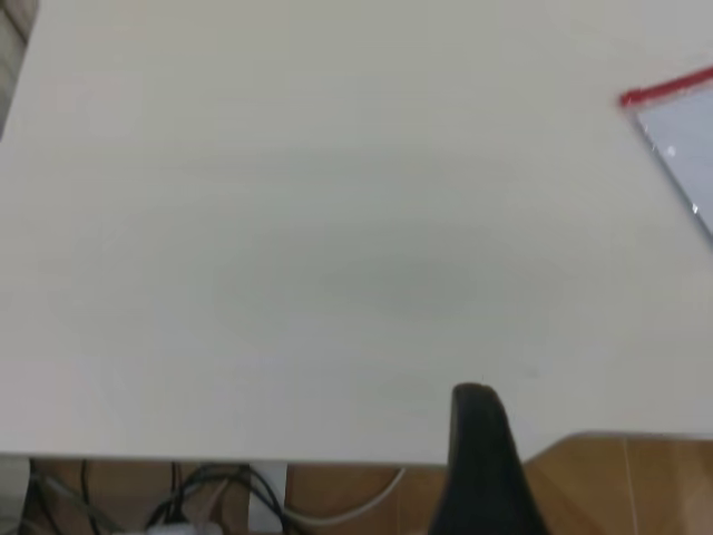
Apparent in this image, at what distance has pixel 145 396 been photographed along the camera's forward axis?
454mm

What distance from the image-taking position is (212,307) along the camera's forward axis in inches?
18.92

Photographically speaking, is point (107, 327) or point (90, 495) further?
point (90, 495)

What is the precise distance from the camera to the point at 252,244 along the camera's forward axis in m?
0.501

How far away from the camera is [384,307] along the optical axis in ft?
1.575

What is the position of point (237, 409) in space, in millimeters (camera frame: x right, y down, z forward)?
(-83, 88, 448)

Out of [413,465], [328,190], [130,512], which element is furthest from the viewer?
[130,512]

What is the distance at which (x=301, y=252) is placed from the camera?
0.498 meters

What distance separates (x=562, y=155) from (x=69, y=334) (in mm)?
384

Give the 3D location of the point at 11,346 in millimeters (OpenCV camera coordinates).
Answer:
(-240, 48, 469)

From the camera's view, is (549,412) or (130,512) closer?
(549,412)

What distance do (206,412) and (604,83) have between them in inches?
15.78

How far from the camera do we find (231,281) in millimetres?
489

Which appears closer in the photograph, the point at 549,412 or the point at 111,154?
the point at 549,412

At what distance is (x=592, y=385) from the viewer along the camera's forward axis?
0.455 meters

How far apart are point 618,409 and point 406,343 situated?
14.4cm

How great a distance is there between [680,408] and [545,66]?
289mm

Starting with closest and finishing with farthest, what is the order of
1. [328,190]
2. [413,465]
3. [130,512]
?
1. [413,465]
2. [328,190]
3. [130,512]

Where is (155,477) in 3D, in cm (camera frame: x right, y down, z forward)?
(-38.6, 37.4, 127.3)

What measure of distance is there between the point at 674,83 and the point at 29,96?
0.518m

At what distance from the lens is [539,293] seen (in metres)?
0.483

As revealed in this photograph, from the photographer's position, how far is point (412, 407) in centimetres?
44.9

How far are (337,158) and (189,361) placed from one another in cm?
19.1
